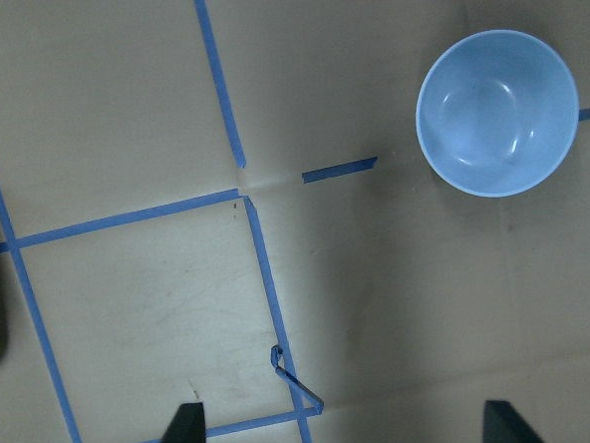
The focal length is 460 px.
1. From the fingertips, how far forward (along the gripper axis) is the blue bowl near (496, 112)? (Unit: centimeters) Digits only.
28.2
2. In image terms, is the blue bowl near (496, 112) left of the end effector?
No.
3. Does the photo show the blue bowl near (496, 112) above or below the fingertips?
Above.
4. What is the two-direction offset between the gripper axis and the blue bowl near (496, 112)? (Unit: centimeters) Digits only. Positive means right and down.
(15.9, -14.8)
